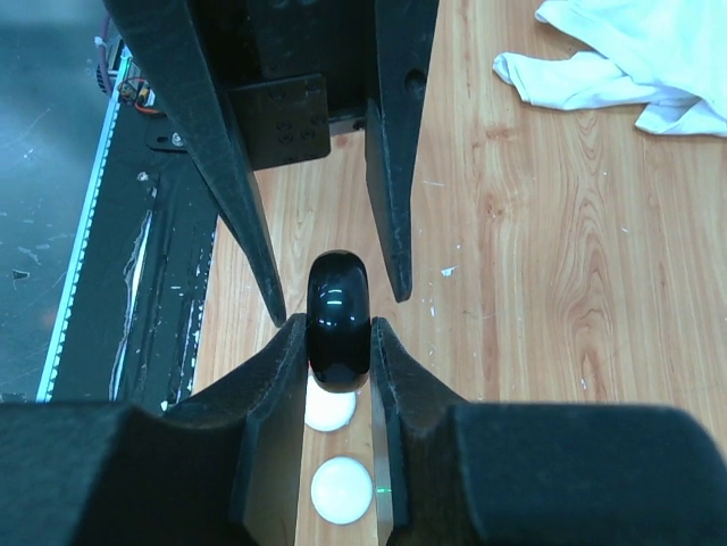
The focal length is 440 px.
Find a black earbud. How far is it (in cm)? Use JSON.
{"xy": [339, 315], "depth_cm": 13.5}
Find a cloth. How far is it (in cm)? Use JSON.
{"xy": [660, 56], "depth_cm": 45.8}
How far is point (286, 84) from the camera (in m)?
0.163
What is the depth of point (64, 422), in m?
0.033
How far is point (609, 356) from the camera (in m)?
0.411
